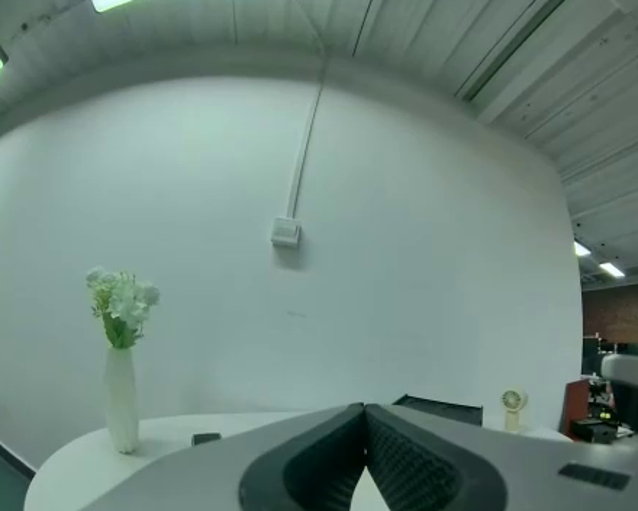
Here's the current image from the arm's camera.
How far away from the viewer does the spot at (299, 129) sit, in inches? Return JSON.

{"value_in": 36.7}

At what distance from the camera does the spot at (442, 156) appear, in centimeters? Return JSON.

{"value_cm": 97.7}

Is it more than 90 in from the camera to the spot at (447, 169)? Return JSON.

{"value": false}

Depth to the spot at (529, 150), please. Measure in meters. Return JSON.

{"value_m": 1.155}

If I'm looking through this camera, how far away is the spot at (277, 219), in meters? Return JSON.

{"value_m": 0.751}

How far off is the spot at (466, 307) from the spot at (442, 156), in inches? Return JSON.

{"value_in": 30.1}

